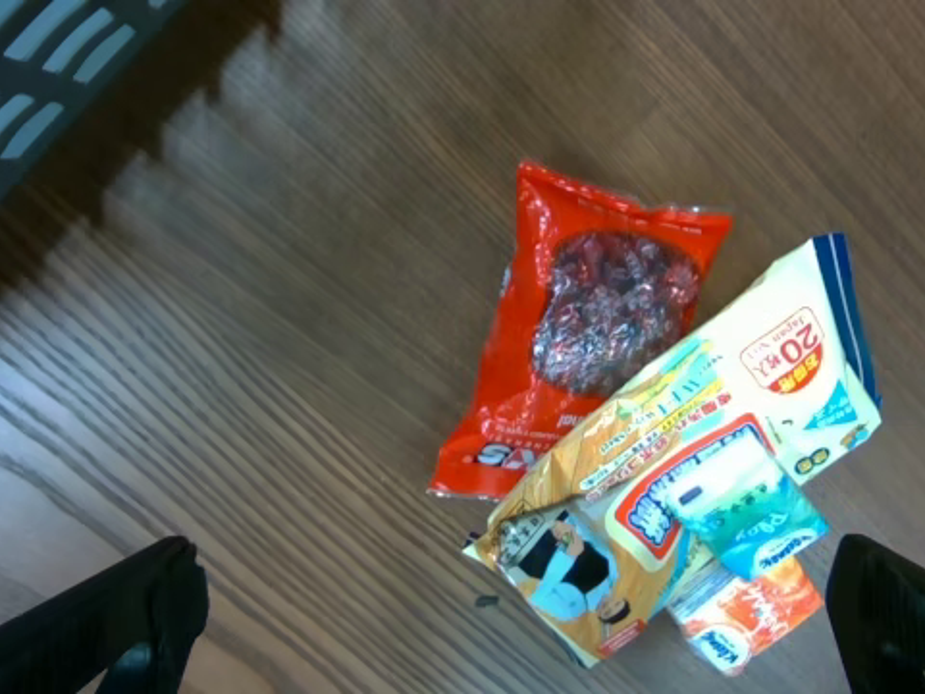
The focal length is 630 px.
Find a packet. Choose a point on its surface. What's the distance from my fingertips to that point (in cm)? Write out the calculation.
Where the fingertips would meet: pixel (511, 569), depth ≈ 9.5 cm
Packet: pixel (767, 378), depth ≈ 28.2 cm
Ahead = object depth − fingertip depth = 28.2 − 9.5 = 18.7 cm
Right of the fingertips ≈ 11.4 cm
Down from the fingertips ≈ -2.0 cm
Total distance = √(ahead² + right² + down²) = √(18.7² + 11.4² + (-2.0)²) = 22.0 cm
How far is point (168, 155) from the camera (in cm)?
26.7
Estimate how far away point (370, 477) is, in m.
0.310
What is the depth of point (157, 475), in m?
0.291
